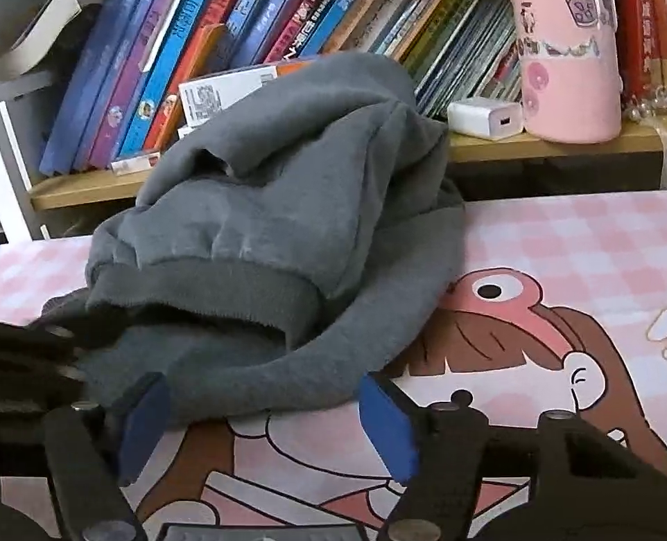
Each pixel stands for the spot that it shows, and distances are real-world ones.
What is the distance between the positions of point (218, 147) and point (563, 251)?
0.718 feet

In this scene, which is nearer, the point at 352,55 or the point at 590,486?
the point at 590,486

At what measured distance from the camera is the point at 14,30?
1.544ft

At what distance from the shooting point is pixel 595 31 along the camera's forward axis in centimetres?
32.2

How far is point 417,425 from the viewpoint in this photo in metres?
0.094

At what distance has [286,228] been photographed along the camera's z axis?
241 mm

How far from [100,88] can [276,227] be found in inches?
14.78

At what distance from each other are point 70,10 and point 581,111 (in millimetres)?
466

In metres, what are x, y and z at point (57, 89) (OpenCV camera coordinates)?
(-0.330, -0.223, 0.537)

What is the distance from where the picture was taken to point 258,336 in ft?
0.785

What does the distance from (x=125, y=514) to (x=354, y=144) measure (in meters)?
0.241

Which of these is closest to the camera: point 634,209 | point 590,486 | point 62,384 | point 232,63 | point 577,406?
point 590,486

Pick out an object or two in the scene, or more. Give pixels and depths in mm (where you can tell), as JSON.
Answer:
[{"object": "wooden shelf", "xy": [579, 154]}, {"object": "grey sweatshirt", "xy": [279, 241], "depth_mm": 236}, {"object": "white charger", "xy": [487, 118], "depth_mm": 389}, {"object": "pink cup", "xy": [562, 39], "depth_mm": 330}, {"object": "pink checked cartoon mat", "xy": [623, 269], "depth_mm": 279}]

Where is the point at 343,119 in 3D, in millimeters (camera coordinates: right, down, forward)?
(7, -87, 292)

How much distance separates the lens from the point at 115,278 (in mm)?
248

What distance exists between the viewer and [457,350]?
0.794 ft

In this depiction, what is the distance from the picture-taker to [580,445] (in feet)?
0.264

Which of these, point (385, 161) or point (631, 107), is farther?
point (631, 107)
